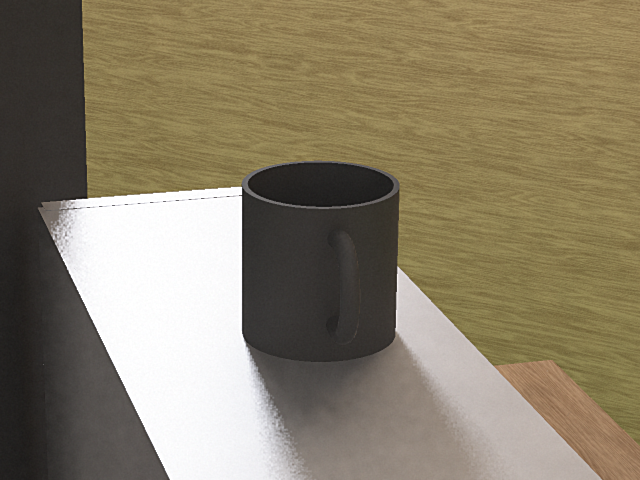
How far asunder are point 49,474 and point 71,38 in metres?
0.29

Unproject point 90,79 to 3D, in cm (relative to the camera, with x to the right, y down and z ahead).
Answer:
(-47.8, -33.4, 396.8)

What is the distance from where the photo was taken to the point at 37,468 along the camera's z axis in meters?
1.27

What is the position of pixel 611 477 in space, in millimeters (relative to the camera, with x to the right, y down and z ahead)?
(242, 197, 1580)

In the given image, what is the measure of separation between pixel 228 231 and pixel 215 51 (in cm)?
267.7

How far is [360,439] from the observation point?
882 millimetres

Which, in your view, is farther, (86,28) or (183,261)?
(86,28)

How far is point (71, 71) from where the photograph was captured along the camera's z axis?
1270 millimetres

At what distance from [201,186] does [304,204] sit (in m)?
2.90

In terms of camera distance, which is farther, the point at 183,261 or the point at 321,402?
the point at 183,261

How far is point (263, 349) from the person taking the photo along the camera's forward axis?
0.98m

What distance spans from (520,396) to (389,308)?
0.297ft

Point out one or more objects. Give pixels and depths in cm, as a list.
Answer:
- mug [319, 260]: 94.9 cm

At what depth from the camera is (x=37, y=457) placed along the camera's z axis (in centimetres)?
127.0

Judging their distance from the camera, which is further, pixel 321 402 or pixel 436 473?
pixel 321 402

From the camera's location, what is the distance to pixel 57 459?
3.946ft

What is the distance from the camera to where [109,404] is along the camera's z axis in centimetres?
98.6

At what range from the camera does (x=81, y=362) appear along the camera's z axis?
106.9 cm
